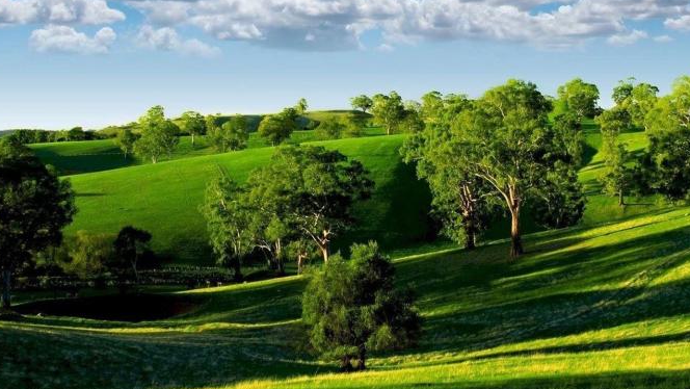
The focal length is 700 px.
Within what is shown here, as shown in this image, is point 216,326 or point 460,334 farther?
point 216,326

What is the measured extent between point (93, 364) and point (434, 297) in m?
34.7

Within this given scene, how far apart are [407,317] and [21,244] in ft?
145

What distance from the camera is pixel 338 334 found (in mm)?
44554

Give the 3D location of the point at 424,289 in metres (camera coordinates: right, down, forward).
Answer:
(8.39, 9.99, 72.93)

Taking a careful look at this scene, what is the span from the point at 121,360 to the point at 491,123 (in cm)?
4528

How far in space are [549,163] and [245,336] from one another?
37053 millimetres

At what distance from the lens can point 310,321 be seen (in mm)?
45545

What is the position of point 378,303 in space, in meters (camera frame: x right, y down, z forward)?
(2.16, 6.84, 43.90)

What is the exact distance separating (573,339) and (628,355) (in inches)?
503

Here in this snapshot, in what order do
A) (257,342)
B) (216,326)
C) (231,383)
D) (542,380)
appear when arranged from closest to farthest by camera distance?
(542,380), (231,383), (257,342), (216,326)

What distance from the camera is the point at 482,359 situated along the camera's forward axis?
43443 millimetres

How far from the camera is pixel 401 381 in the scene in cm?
3014

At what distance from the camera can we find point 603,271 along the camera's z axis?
62.7 meters

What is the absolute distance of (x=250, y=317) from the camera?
74.8 meters

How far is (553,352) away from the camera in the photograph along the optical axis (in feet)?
146

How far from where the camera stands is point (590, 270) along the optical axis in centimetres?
6401

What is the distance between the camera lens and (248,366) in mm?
48732

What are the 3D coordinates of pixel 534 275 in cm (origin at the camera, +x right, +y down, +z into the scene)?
(1856, 788, 6718)

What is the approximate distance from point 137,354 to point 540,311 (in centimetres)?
3162

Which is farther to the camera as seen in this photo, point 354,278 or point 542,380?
point 354,278

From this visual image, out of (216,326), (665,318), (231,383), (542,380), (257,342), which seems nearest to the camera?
(542,380)
